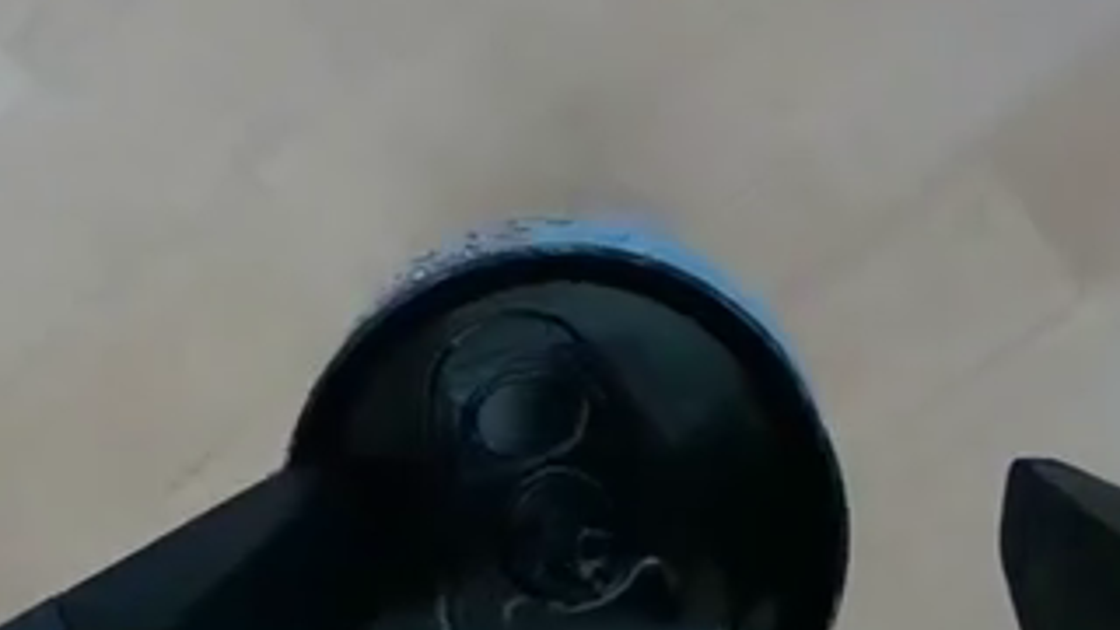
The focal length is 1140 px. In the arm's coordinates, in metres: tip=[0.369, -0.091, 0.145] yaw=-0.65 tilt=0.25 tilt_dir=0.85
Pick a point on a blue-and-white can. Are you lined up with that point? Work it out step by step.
Blue-and-white can: at (565, 491)
Spot straight below the gripper: (659, 502)
Gap right in the image ≈ -0.009 m
Gap up in the image ≈ 0.001 m
Image right, in the arm's axes = (cos(yaw), sin(yaw)) = (cos(-0.65), sin(-0.65)) = (0.796, -0.605)
Image up, in the arm's axes = (-sin(yaw), cos(yaw)) = (0.605, 0.796)
Move = gap right × image right + gap up × image up = -0.009 × (0.796, -0.605) + 0.001 × (0.605, 0.796) = (-0.007, 0.006) m
Goal = tip + move = (0.369, -0.091) + (-0.007, 0.006) = (0.362, -0.085) m
Distance to move = √((-0.007)² + 0.006²) = 0.009 m
Lined up (within 0.02 m)? 0.009 < 0.02, so yes
